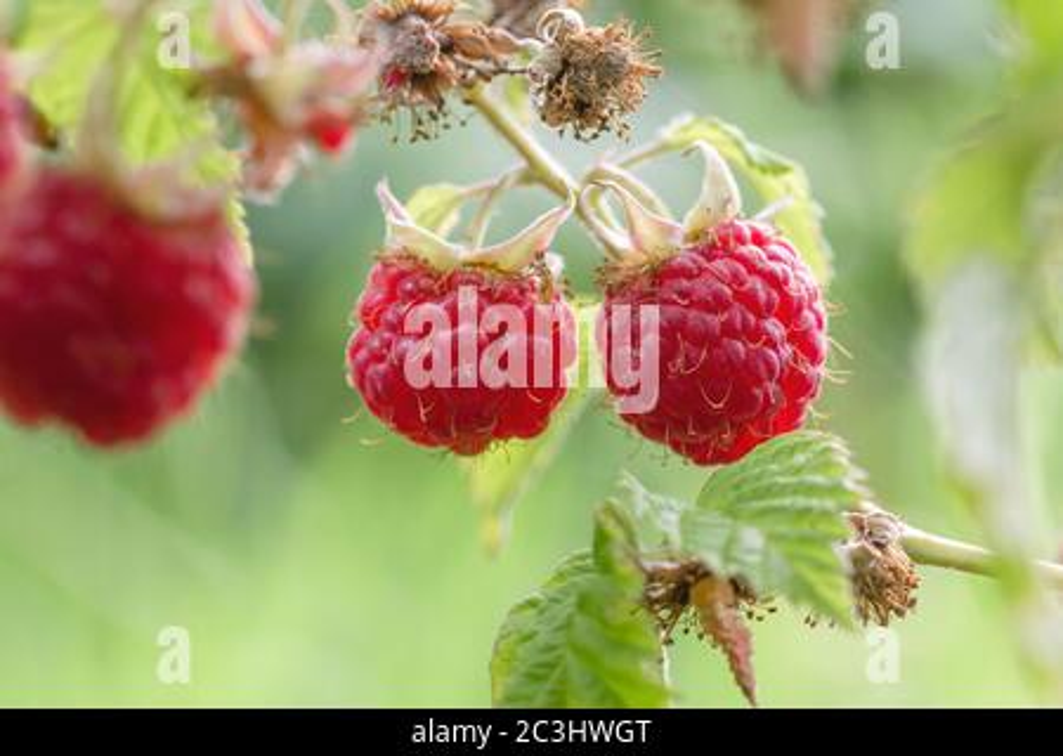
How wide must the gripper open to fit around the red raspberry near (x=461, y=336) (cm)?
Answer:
~2.0 cm
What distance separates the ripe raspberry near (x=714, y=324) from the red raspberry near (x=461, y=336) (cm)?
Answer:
~2.2 cm
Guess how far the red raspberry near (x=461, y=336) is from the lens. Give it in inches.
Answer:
~9.3 in
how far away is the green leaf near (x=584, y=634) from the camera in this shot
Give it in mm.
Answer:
~227 mm
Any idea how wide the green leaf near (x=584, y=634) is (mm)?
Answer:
~17 mm
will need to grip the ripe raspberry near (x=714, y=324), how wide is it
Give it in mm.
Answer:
~20 mm
